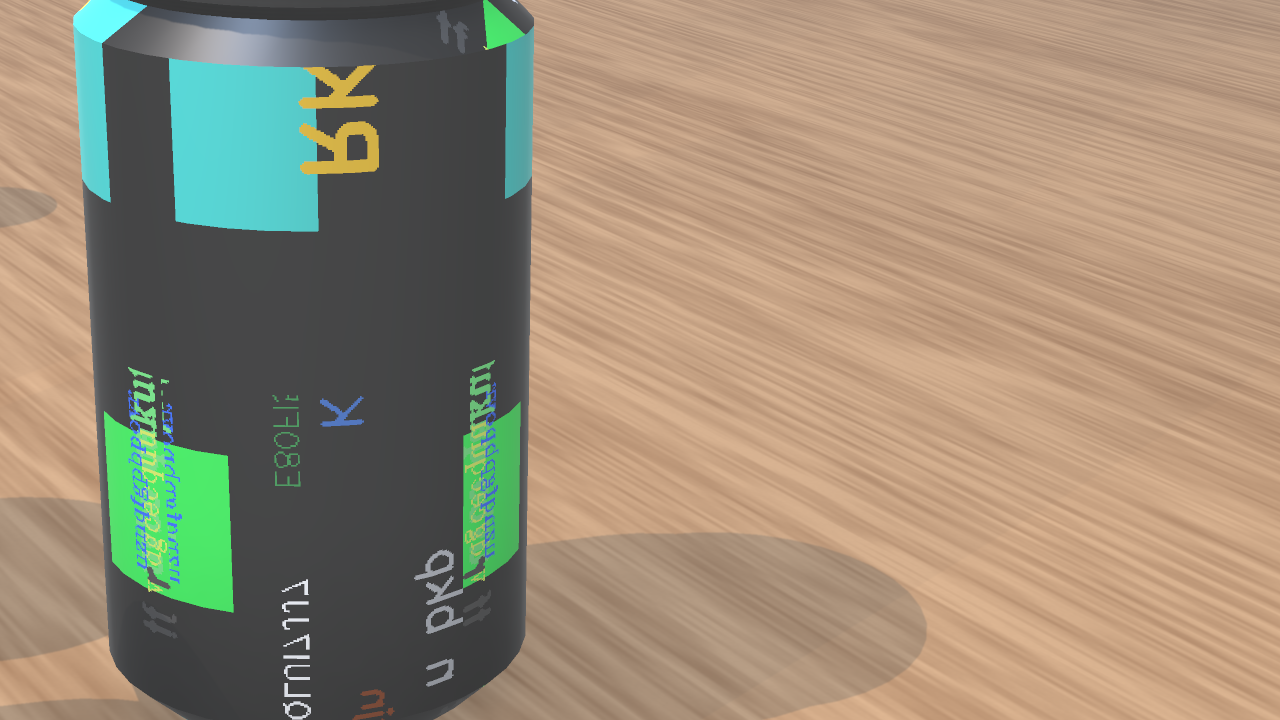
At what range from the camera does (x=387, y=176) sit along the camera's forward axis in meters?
0.285

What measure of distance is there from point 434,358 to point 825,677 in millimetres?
86

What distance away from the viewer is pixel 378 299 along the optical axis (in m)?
0.290

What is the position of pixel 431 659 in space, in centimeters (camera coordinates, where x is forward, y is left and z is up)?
(31.3, 3.0, -4.2)

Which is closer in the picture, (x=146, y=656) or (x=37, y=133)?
(x=146, y=656)

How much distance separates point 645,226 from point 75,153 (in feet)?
0.551

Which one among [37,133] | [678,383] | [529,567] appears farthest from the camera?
[37,133]

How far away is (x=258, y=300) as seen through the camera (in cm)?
28.8

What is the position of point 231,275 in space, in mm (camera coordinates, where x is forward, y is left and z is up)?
(287, 53, 11)

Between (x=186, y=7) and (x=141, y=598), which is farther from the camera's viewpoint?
(x=141, y=598)

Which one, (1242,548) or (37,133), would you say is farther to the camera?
(37,133)

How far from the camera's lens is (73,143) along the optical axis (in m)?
0.626

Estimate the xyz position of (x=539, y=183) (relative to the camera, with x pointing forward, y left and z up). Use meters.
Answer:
(0.601, 0.027, 0.048)

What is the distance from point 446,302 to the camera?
0.972ft

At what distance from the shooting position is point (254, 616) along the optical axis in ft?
0.996

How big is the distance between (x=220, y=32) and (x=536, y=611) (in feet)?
0.394

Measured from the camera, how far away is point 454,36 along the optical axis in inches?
11.32

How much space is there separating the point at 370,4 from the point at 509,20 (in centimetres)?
2.5

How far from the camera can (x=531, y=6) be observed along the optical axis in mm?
833

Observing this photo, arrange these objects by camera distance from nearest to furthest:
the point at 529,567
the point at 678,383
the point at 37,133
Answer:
the point at 529,567 → the point at 678,383 → the point at 37,133

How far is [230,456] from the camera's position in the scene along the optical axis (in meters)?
0.296

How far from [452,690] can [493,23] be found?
0.095 meters

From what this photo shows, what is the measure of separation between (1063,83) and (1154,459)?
0.331 metres
